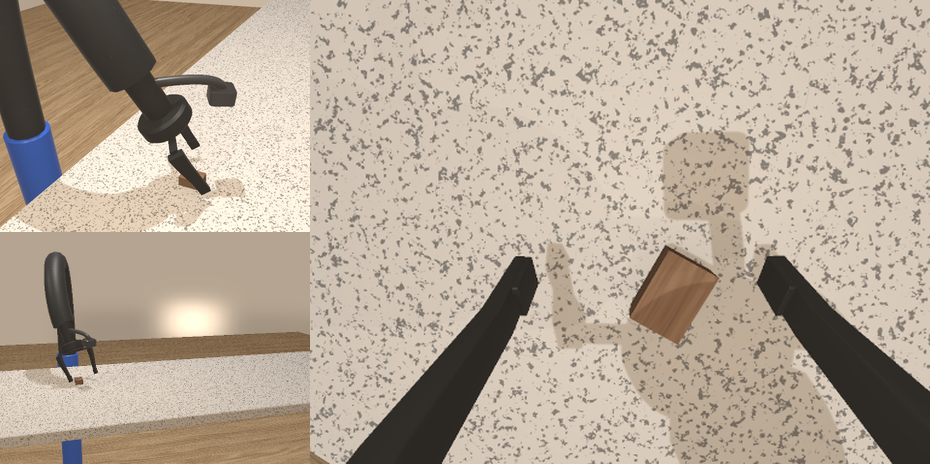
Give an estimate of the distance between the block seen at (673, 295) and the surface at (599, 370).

Roughly 6.3 centimetres

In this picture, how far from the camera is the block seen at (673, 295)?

Roughly 11.8 centimetres

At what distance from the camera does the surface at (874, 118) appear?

Roughly 12.0 centimetres

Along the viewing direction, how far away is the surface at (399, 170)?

Roughly 13.7 centimetres

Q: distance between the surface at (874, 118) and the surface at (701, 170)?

Roughly 8.1 centimetres

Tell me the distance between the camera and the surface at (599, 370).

Roughly 14.2 centimetres

